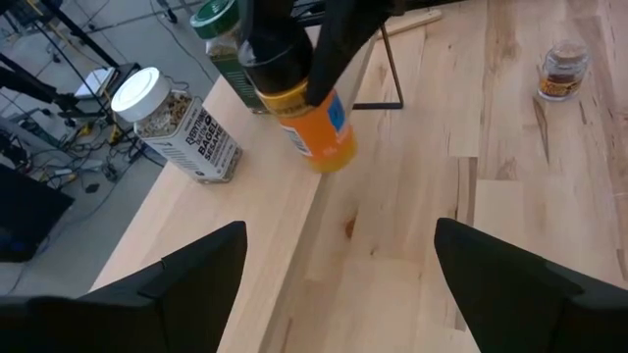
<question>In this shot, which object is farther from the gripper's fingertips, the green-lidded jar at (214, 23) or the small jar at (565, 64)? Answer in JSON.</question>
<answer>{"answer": "small jar"}</answer>
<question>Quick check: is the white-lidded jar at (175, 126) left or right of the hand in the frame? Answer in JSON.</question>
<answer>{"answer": "left"}</answer>
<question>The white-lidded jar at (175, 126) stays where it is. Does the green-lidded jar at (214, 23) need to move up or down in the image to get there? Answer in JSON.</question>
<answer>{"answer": "down"}</answer>
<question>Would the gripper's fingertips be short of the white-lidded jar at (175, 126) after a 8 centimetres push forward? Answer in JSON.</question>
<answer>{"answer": true}</answer>
